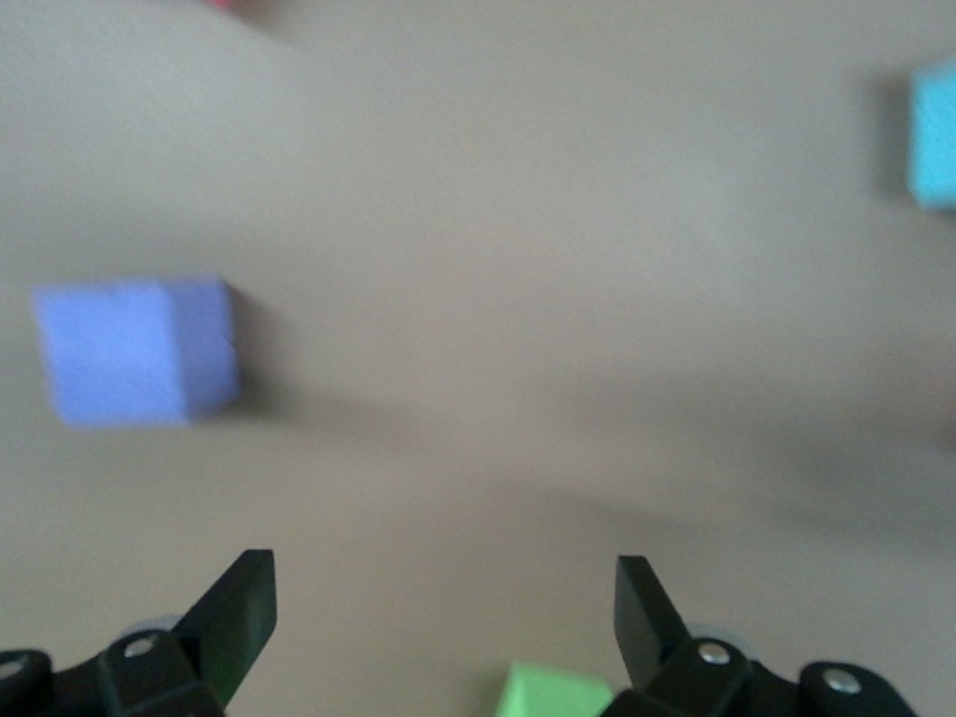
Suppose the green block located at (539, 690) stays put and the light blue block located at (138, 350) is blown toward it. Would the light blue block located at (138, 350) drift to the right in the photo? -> yes
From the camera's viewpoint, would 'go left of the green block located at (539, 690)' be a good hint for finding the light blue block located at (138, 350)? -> yes
